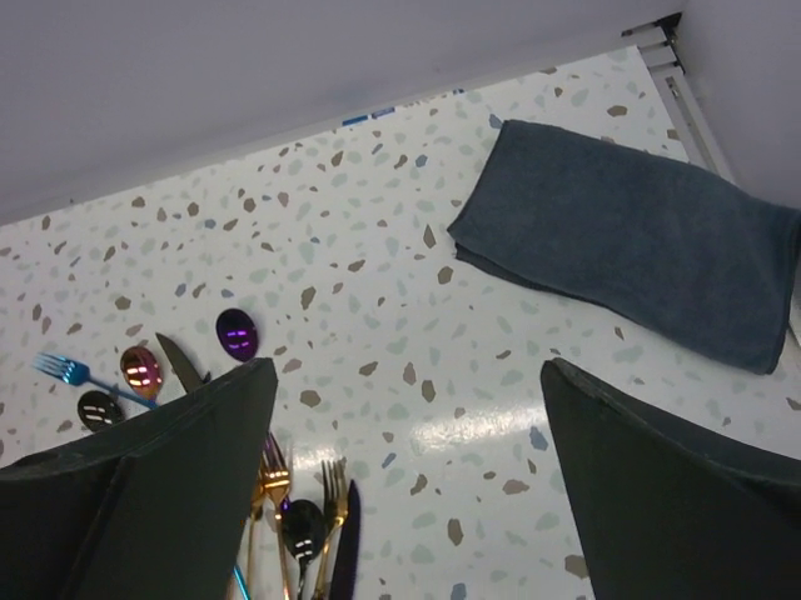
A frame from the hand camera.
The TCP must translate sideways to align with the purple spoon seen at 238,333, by 0.166 m to the left.
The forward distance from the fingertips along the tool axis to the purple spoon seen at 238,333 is 0.205 m.
